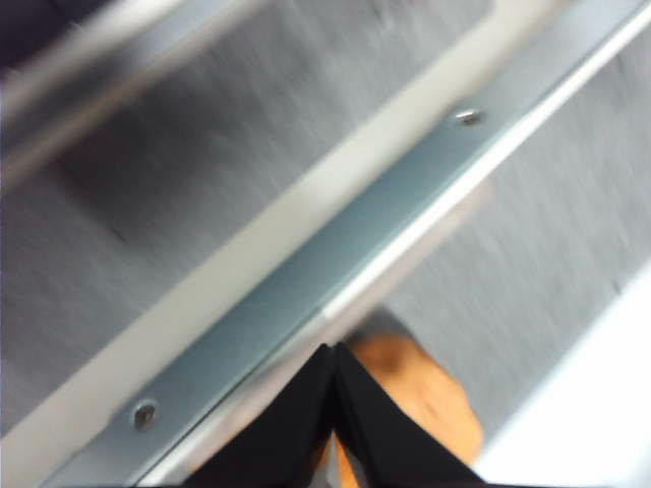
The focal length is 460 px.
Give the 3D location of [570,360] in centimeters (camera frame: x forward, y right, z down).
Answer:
(32.4, 16.5, 8.1)

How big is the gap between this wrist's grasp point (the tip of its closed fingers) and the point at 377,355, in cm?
13.4

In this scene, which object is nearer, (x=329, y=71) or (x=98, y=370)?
(x=98, y=370)

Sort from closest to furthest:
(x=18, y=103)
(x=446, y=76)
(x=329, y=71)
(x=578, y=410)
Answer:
(x=18, y=103)
(x=329, y=71)
(x=446, y=76)
(x=578, y=410)

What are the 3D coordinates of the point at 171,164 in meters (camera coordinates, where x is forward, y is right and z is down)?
(0.251, -0.088, -0.044)

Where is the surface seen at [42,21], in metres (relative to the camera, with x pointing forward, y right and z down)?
(0.172, -0.108, -0.083)

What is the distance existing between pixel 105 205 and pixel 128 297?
50 mm

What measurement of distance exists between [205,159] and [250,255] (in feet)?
0.194

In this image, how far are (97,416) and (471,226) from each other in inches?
9.62

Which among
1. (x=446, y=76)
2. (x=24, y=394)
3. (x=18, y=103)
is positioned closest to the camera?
(x=18, y=103)

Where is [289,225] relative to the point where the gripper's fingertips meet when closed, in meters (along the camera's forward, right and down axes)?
(0.146, -0.027, -0.041)

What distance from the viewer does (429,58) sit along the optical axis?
29.1 centimetres

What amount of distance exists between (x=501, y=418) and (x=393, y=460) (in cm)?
27.6

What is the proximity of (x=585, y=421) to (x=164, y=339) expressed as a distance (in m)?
0.289

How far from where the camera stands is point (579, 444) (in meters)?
0.326

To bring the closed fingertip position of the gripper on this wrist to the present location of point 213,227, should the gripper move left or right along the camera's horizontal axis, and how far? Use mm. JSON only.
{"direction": "left", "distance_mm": 68}

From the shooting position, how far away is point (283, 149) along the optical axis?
26.7 cm

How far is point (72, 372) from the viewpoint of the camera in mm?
240

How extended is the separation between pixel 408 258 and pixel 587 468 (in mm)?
204

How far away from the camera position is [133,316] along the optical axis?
247mm

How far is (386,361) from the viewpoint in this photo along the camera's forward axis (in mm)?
247

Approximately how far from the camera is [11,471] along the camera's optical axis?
0.766 feet

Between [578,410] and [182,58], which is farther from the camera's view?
[578,410]

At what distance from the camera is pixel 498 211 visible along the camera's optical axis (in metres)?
0.307

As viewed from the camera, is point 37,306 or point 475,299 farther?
point 475,299

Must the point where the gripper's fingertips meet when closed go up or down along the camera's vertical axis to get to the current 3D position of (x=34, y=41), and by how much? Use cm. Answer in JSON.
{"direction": "up", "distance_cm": 10.6}

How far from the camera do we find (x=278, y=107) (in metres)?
0.266
